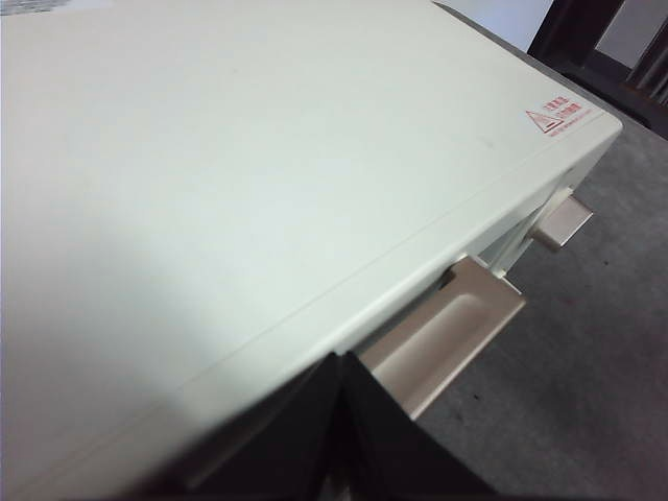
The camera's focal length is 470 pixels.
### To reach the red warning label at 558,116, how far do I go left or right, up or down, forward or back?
105mm to the right, 51mm up and 138mm forward

